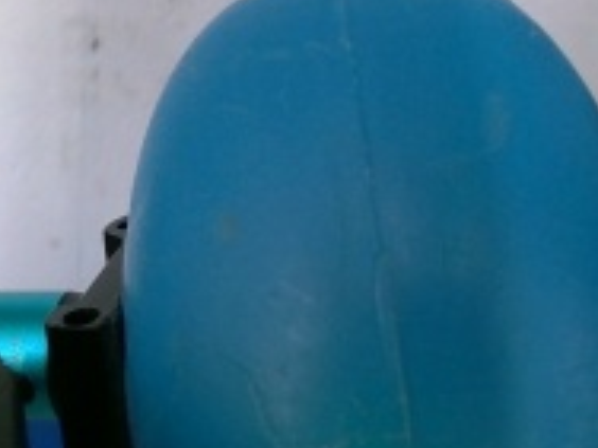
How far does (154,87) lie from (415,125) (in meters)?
0.24

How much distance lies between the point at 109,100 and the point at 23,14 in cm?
4.9

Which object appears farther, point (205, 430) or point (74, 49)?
point (74, 49)

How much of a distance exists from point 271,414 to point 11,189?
0.919ft

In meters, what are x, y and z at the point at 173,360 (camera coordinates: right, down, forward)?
(-0.013, 0.014, 0.070)

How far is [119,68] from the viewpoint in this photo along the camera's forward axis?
0.29 metres

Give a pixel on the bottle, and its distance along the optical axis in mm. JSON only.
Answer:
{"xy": [386, 322], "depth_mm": 67}

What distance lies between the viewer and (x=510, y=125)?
75mm

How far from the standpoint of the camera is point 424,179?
7.1 cm

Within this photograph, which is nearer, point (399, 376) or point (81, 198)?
point (399, 376)

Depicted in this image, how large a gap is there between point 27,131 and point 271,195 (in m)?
0.26

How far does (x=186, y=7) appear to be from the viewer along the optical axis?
0.938 ft

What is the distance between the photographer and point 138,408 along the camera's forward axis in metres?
0.07

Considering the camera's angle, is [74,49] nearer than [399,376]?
No

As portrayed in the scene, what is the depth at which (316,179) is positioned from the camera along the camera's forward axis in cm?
7.2

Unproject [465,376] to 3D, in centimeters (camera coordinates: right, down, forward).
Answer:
(1.6, 1.4, 6.4)

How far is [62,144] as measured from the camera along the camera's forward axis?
305 millimetres

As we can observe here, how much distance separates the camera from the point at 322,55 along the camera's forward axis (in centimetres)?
7.9
